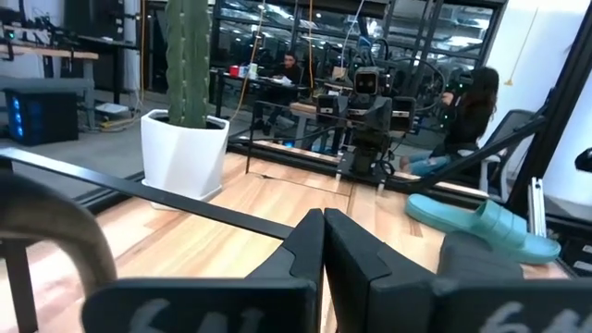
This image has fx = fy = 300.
Could you estimate how far the spot at pixel column 92, row 18 is from the camera? Tell me briefly.

It's 3.36 metres away.

Could you estimate how far the spot at pixel column 172, row 211 is from the camera? Tell me briefly.

It's 0.48 metres away.

Could you estimate how far the spot at pixel column 233, row 85 is from the camera? Tell me briefly.

It's 4.23 metres away.

Could you estimate how far the spot at pixel column 122, row 154 is from the camera? Tell me briefly.

It's 3.08 metres away.

Could you estimate how far the spot at pixel column 77, row 65 is from the camera? Tell me briefly.

It's 3.44 metres away.

Could you estimate how far the spot at pixel column 353, row 28 is from the camera? Tell me briefly.

It's 3.48 metres away.

